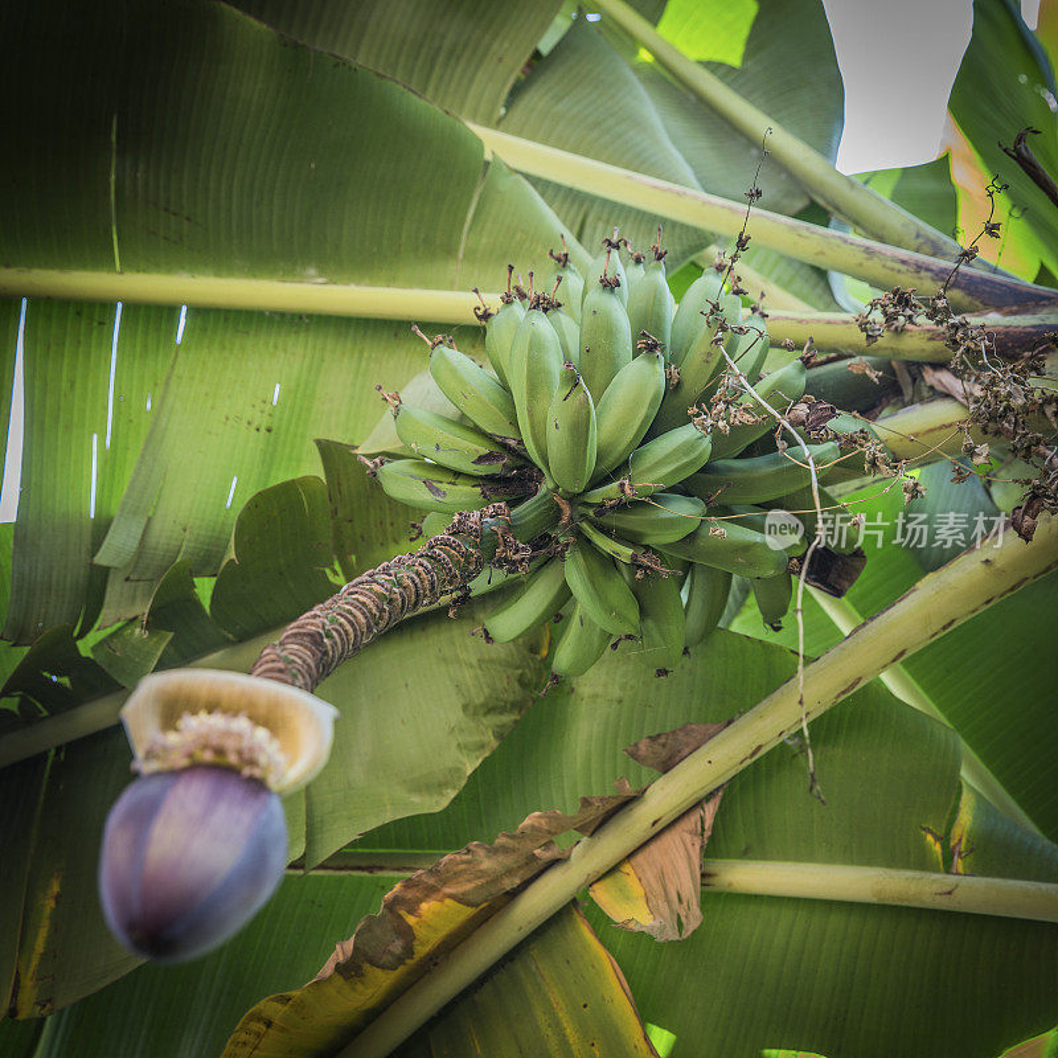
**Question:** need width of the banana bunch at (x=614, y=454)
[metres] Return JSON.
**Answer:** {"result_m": 0.354}

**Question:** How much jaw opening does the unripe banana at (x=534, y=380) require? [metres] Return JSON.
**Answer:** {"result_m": 0.040}

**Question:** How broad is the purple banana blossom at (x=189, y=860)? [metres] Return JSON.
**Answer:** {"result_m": 0.113}

